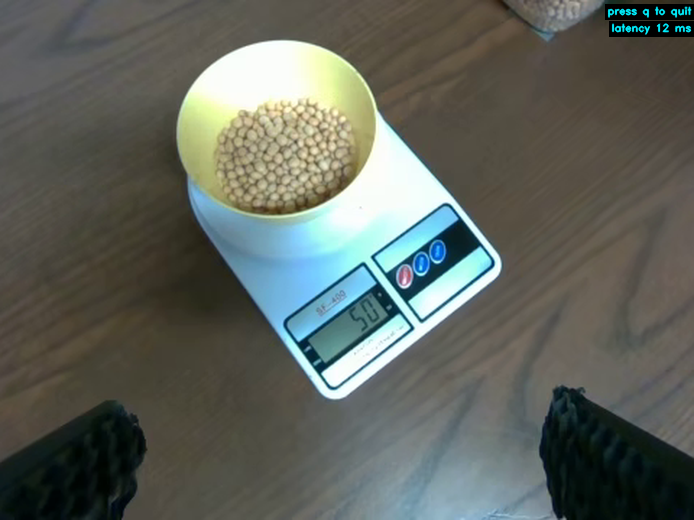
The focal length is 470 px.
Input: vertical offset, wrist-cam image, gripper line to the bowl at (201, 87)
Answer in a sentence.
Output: The gripper's vertical error to the bowl at (201, 87), expressed in its own frame, is 41mm up.
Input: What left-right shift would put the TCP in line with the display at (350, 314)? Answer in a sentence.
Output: Compared with the fingertips, the display at (350, 314) sits off to the side by 7mm to the right.
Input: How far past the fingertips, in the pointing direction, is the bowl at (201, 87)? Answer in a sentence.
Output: The remaining forward travel before the fingers are even with the bowl at (201, 87) is 235mm.
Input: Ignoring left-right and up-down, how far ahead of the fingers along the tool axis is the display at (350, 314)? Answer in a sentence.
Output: In the gripper's forward direction, the gap from the tips to the display at (350, 314) measures 191mm.
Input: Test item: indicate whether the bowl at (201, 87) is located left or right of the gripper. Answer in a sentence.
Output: Relative to the end effector, the bowl at (201, 87) falls on the left.
